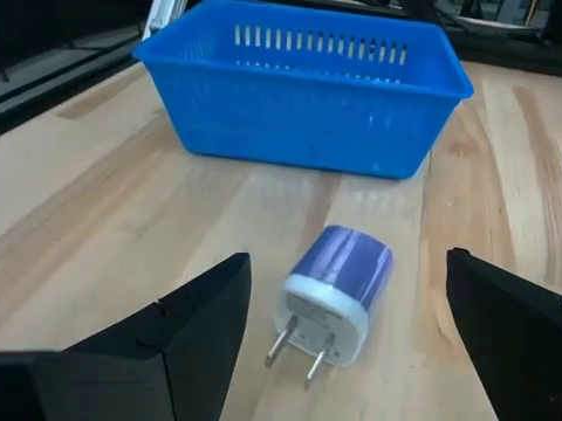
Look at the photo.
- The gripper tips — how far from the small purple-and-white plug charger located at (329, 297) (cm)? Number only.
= 1.1
